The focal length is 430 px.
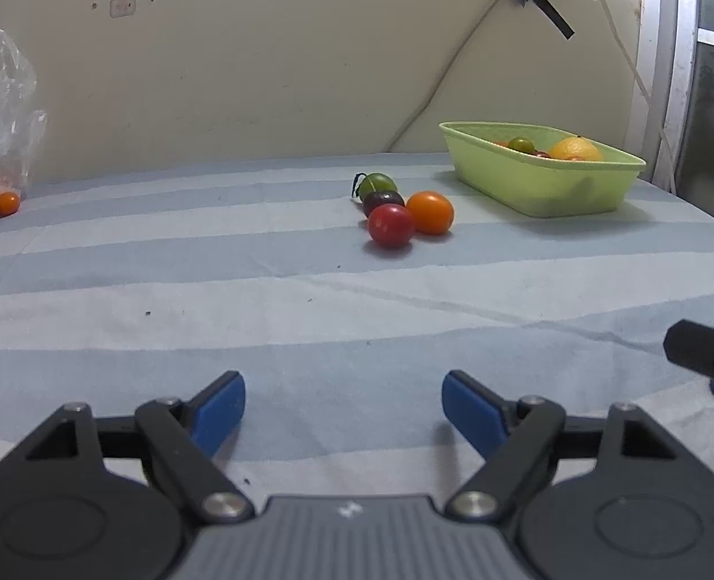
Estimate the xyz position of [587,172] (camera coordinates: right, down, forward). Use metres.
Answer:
(0.193, -0.097, 0.306)

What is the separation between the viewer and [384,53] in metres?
0.471

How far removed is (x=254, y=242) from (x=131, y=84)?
33.3 centimetres

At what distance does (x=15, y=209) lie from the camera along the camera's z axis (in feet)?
1.209

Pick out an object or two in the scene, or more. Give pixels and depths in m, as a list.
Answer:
- green tub (539,180): 0.310 m
- small orange fruit (5,203): 0.357 m
- striped sheet (226,311): 0.219 m
- yellow fruit (574,150): 0.341 m

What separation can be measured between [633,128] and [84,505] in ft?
2.619

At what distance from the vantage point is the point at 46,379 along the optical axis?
0.539ft

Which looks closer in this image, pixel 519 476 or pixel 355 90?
pixel 519 476

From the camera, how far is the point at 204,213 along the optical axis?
33.5cm

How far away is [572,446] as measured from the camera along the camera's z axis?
0.284 ft

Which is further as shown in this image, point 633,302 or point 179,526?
point 633,302

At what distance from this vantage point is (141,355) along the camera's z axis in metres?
0.186

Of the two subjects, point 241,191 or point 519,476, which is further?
point 241,191

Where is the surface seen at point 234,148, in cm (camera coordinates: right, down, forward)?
(-15.6, -18.0, 50.2)

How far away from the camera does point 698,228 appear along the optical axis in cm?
34.2

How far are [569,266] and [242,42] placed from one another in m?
0.432

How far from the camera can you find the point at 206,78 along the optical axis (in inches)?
17.54

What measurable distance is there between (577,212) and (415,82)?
0.927ft
